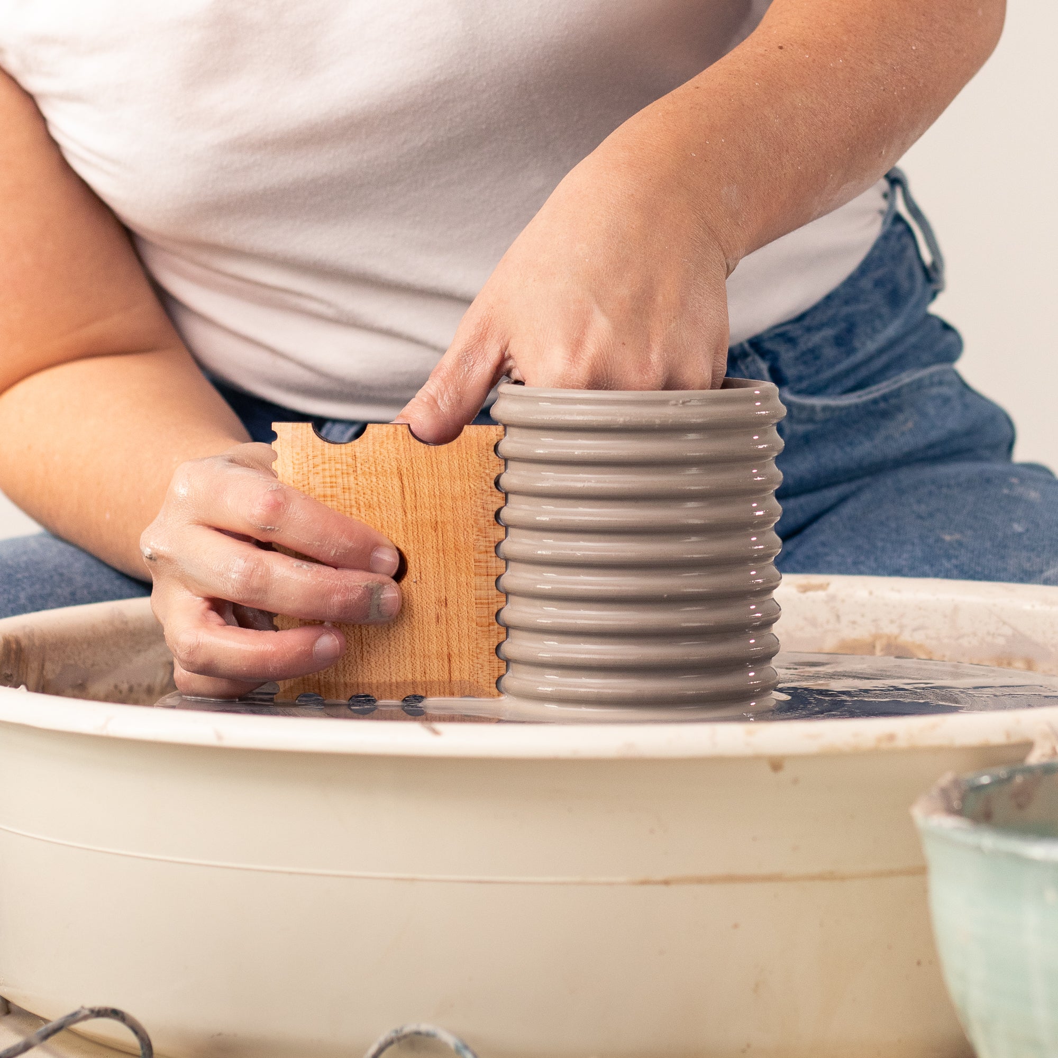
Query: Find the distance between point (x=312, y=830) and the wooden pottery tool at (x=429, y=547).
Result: The vector from point (x=312, y=830) to the wooden pottery tool at (x=429, y=547) has a length of 134 mm.
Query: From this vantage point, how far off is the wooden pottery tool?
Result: The distance from the camera to the wooden pottery tool comes out to 620 mm.
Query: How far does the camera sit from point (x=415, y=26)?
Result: Point (x=415, y=26) has a depth from the camera of 768 mm.
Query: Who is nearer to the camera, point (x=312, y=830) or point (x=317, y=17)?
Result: Point (x=312, y=830) and point (x=317, y=17) differ in depth, and the closer of them is point (x=312, y=830).
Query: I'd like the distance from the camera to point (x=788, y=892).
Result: The distance between the lens and point (x=788, y=892) is 507 mm.
